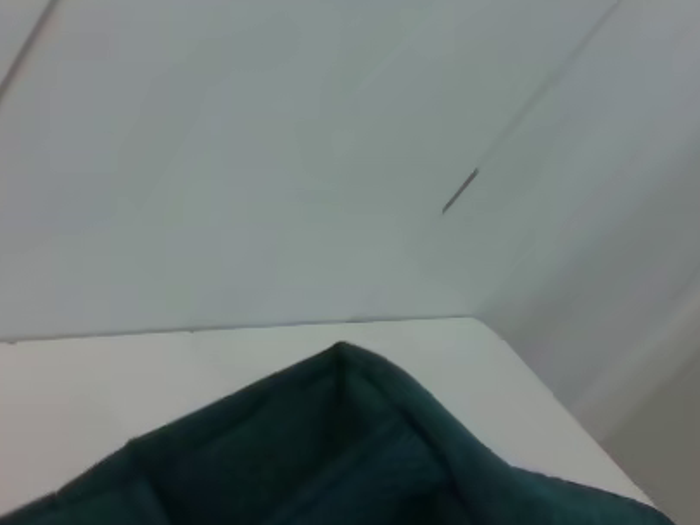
Prompt: How do the surface at [318, 265] and the surface at [23, 64] compare, which is closer to the camera? Return JSON.
Response: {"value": "surface at [23, 64]"}

Prompt: How far is the surface at [391, 196] from me, looking through this camera? Give it in centimeters. Round it. Return JSON.
Response: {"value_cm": 67}

Prompt: Compute the depth of the surface at [521, 385] in camera coordinates. Give it in centimeters. Round it. Return JSON.
Response: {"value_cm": 91}

